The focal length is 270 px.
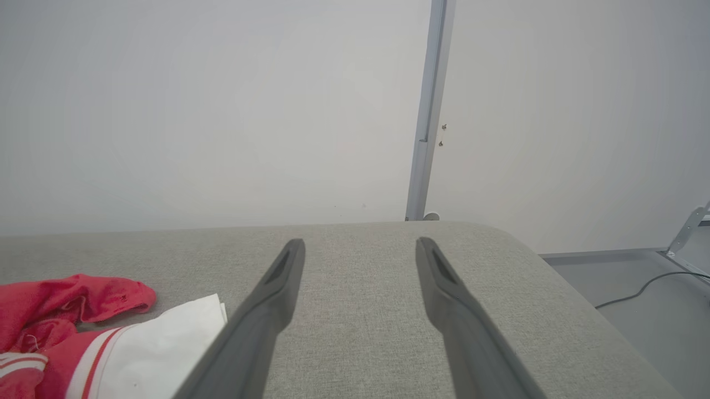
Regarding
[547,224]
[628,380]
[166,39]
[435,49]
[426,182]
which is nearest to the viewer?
[628,380]

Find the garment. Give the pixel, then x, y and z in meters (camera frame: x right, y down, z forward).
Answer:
[74, 352], at (-0.200, 0.111, 0.186)

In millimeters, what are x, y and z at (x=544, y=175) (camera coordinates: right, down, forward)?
(510, -59, 725)

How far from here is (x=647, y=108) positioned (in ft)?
2.180

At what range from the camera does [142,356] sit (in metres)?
0.195

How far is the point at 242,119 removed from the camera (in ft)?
1.640

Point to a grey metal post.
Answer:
(424, 111)

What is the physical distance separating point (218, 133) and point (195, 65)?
0.380 feet

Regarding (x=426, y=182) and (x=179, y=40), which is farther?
(x=426, y=182)

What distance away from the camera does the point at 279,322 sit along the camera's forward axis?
0.082m

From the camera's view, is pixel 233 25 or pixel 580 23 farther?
pixel 580 23

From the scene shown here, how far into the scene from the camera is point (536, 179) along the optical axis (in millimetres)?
726

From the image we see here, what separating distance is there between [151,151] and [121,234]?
16.5cm

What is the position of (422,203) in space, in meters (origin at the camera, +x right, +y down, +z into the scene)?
(0.178, 0.015, 0.708)

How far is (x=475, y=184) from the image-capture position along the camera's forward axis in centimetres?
71.2

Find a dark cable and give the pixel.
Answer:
(643, 288)

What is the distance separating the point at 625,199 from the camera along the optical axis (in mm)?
799

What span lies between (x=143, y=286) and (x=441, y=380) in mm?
296

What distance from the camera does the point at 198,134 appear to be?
0.499 m

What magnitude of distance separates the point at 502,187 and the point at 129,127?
835mm
